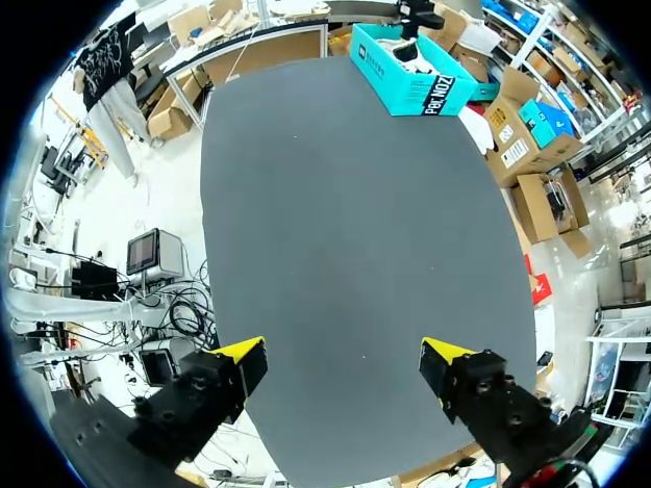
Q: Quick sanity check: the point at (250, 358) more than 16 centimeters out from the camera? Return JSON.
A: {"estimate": false}
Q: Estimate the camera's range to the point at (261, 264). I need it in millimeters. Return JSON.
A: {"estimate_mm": 382}
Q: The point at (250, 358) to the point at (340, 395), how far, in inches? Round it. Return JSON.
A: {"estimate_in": 12}
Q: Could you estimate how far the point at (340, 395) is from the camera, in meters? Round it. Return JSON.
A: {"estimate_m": 0.32}
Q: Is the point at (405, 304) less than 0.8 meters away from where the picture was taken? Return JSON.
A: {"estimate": true}
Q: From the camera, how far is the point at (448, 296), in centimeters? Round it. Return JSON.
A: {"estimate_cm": 36}
